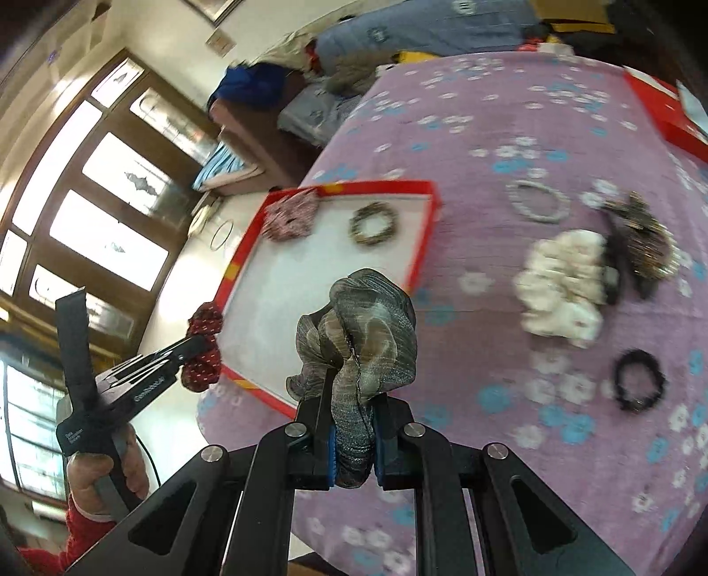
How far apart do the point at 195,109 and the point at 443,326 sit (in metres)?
3.97

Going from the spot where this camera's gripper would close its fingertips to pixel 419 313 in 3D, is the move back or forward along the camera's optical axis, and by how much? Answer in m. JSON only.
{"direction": "forward", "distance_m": 0.110}

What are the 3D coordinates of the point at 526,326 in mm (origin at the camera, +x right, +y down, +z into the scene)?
(135, 16, 175)

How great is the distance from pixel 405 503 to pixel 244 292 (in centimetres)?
32.3

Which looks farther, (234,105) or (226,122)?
(226,122)

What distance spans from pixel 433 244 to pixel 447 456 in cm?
22.8

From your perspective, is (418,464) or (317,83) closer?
(418,464)

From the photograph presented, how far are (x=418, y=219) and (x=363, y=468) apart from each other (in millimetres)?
250

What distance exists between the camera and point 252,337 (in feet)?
1.05

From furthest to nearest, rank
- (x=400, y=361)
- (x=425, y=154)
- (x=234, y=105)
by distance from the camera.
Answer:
(x=234, y=105), (x=425, y=154), (x=400, y=361)

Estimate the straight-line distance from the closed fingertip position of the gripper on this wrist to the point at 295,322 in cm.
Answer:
17.9

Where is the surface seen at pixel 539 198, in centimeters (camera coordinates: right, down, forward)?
(19.3, -10.9, 21.2)

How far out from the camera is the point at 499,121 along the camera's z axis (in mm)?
271

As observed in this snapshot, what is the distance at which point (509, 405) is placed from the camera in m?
0.17

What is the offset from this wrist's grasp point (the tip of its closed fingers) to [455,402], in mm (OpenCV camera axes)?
(82, 40, 64)

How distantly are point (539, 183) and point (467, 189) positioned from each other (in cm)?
8.6

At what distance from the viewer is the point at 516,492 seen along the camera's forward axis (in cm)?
4.8

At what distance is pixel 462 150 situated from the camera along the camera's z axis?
28.4 cm

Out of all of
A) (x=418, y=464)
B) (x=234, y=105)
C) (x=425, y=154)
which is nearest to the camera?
(x=418, y=464)

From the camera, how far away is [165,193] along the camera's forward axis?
8.481 ft

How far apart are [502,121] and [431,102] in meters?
0.15

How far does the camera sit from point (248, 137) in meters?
1.42

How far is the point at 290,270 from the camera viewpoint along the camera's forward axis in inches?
13.09

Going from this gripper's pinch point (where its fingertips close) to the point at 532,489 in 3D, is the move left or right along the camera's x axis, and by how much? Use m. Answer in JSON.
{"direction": "right", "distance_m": 0.044}

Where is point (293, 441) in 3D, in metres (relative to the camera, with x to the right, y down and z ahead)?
(-0.016, 0.039, 0.071)

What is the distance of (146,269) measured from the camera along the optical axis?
264.7 centimetres

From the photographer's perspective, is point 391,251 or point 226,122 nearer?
point 391,251
